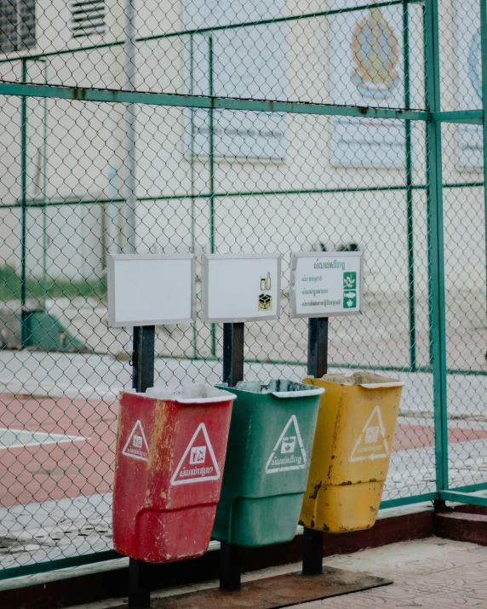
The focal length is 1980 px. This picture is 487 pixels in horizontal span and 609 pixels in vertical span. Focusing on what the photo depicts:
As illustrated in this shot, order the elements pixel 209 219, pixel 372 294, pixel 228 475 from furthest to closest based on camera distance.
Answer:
pixel 372 294 → pixel 209 219 → pixel 228 475

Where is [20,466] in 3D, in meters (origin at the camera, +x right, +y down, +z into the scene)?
(-1.81, 1.31, 16.07)

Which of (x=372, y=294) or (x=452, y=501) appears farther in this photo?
(x=372, y=294)

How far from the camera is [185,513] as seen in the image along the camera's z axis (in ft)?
29.6

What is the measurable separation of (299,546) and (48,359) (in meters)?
22.2

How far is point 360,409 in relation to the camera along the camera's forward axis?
10311mm

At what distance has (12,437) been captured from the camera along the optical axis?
61.6 feet

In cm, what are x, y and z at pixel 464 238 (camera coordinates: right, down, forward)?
(471, -140, 4218)

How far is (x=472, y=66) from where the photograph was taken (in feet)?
120

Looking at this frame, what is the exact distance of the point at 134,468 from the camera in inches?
355

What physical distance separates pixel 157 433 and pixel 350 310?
2.72m

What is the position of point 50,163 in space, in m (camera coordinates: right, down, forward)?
(-3.51, -2.56, 36.05)

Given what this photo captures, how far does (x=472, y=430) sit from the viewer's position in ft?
61.5

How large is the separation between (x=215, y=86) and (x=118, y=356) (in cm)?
587

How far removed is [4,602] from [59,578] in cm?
46

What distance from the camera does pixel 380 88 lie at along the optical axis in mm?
37793

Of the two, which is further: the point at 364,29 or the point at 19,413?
the point at 364,29

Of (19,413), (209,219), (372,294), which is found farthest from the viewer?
(372,294)

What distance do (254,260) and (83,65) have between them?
2592 cm

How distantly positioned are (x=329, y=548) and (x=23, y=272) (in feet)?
62.2

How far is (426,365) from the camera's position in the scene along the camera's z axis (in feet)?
85.8

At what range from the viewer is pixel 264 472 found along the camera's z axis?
955 centimetres
